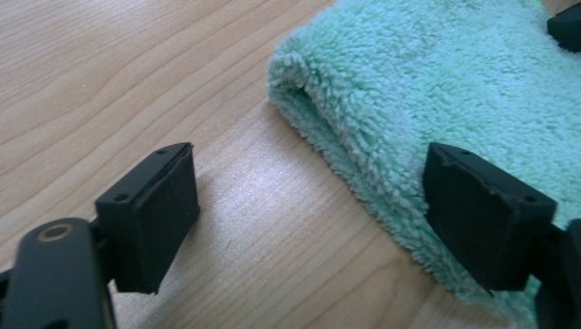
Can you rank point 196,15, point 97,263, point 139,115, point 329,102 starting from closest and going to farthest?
1. point 97,263
2. point 329,102
3. point 139,115
4. point 196,15

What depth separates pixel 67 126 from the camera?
11.2 cm

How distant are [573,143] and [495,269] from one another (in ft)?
0.215

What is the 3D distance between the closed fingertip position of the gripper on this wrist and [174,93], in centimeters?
6.5

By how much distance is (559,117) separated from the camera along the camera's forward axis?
0.101 meters

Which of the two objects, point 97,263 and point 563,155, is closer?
point 97,263

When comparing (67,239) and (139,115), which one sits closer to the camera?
(67,239)

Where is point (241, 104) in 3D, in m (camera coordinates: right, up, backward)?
(-0.020, 0.024, -0.120)

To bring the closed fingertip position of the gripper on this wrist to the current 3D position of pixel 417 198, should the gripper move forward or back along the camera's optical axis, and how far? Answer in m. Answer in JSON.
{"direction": "back", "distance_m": 0.026}

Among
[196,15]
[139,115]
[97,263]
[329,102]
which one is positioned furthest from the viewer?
[196,15]

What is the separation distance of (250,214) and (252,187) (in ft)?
0.033

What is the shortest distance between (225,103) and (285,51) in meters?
0.038

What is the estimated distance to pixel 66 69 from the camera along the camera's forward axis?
0.122 metres

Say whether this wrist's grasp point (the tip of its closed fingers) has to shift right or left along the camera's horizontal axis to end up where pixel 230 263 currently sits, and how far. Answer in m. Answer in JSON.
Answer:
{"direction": "left", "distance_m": 0.029}

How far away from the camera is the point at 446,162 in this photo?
0.255 feet

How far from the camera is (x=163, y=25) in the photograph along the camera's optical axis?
13.4cm

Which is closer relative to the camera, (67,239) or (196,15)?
(67,239)

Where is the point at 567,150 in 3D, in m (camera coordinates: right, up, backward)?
(0.090, 0.005, -0.096)

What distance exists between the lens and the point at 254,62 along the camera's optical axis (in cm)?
12.9

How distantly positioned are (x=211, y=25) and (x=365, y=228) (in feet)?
0.365

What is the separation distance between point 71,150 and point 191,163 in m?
0.057

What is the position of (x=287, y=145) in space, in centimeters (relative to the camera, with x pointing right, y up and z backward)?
(-0.1, 0.7, -11.4)

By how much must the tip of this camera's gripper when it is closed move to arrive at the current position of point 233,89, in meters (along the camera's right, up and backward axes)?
(-0.033, 0.033, -0.011)

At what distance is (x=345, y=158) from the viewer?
0.323 ft

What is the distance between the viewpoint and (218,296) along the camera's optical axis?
0.093m

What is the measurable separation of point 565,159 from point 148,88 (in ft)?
0.496

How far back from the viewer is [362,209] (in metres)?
0.106
